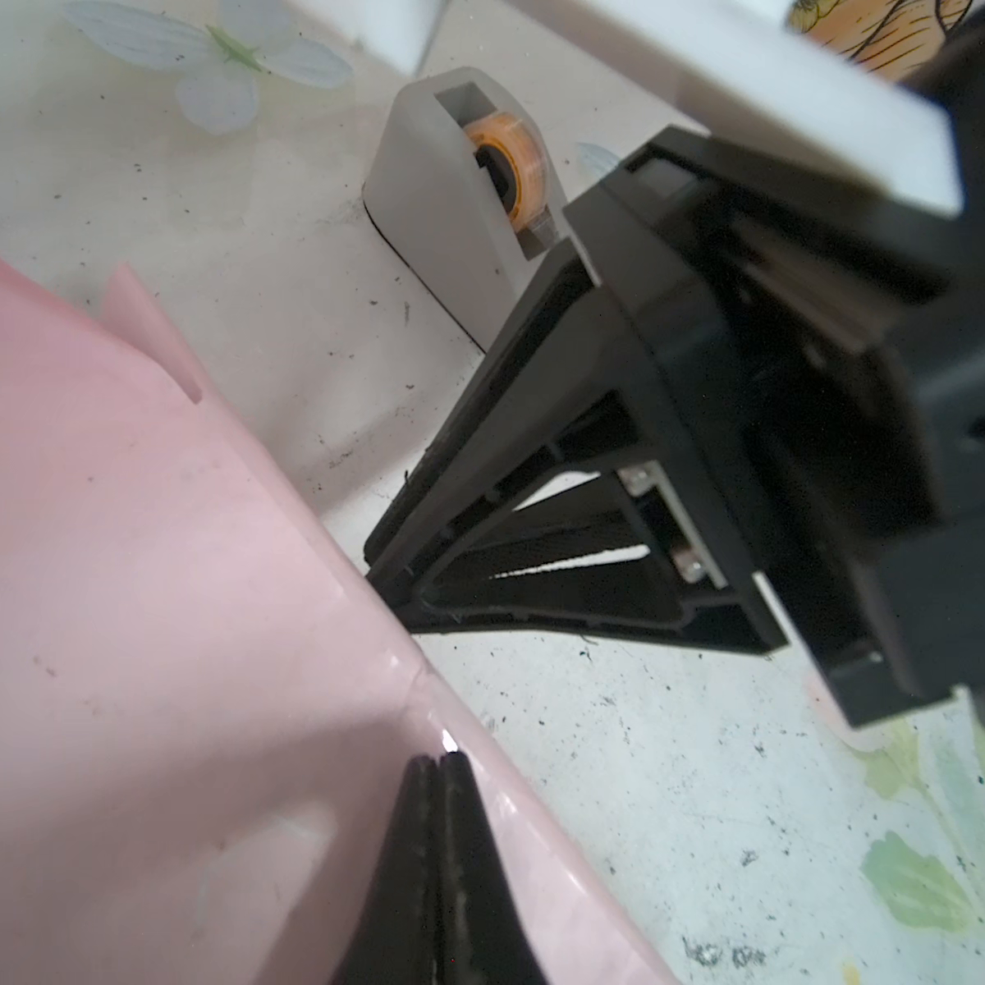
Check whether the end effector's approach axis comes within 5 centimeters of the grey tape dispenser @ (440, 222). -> No
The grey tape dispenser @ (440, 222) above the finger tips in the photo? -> Yes
